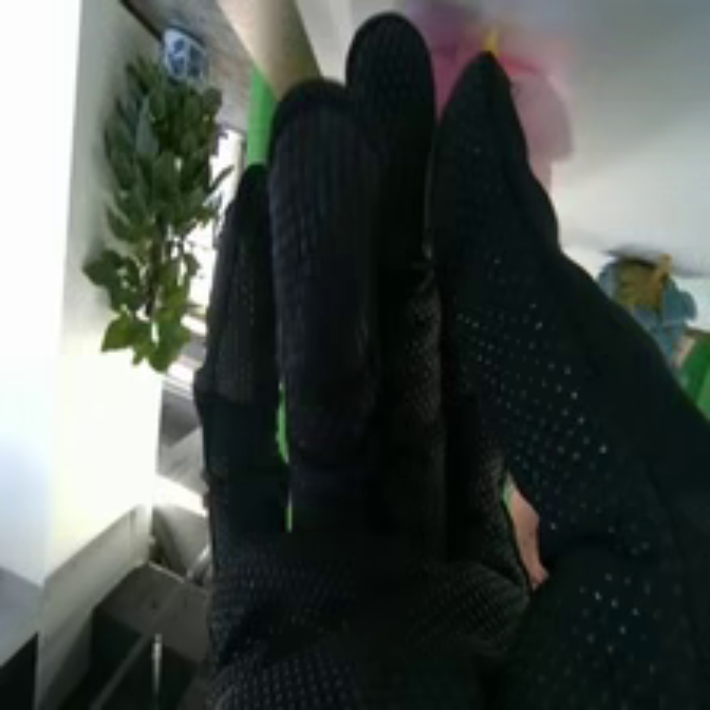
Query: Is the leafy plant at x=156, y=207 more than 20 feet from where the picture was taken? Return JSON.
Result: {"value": false}
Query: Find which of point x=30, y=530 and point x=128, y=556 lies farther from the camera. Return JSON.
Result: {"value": "point x=128, y=556"}
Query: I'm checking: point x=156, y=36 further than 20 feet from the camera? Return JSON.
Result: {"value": false}
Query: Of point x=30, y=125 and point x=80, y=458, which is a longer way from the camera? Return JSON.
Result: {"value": "point x=80, y=458"}
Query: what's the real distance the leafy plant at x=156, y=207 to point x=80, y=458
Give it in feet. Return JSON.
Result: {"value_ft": 3.8}
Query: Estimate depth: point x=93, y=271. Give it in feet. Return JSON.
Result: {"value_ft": 7.9}
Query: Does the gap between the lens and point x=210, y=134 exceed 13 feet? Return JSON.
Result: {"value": false}
